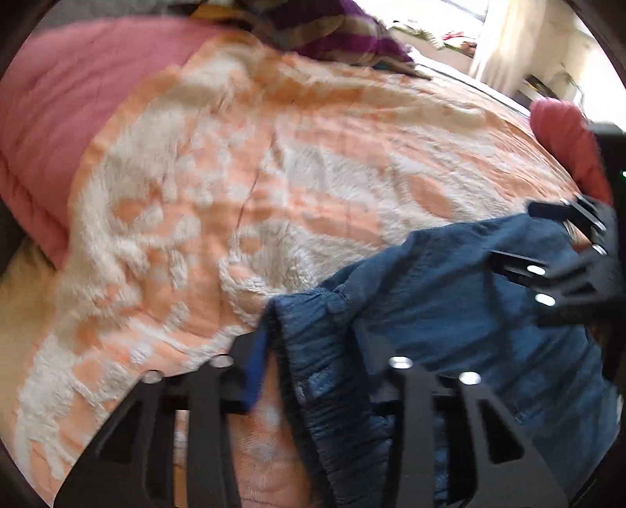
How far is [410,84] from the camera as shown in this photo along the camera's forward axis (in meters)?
0.36

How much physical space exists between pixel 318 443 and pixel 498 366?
12.4 centimetres

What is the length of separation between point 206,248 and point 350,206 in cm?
11.0

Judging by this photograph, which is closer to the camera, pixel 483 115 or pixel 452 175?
pixel 452 175

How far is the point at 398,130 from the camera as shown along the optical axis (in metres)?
0.27

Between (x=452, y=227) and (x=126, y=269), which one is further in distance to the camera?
(x=452, y=227)

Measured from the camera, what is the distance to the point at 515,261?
12.4 cm

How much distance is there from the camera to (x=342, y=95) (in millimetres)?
282

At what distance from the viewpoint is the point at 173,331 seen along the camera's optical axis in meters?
0.11

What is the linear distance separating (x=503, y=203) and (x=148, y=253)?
0.37 meters

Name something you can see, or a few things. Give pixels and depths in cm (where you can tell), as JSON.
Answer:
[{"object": "pants", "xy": [450, 313], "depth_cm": 12.8}, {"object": "red bolster", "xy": [563, 144]}, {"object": "pink quilted pillow", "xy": [58, 109]}]

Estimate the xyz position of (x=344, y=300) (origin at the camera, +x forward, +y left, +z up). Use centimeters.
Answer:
(11.3, -1.6, -2.0)

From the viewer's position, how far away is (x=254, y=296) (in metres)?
0.13

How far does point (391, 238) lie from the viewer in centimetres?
16.9

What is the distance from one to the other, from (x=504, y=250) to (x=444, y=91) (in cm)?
61.6

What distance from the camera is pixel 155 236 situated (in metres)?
0.14

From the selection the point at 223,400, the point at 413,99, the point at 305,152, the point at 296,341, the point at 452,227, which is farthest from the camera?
the point at 413,99

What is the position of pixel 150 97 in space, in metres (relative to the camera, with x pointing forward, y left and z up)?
(0.134, 0.134, 0.134)
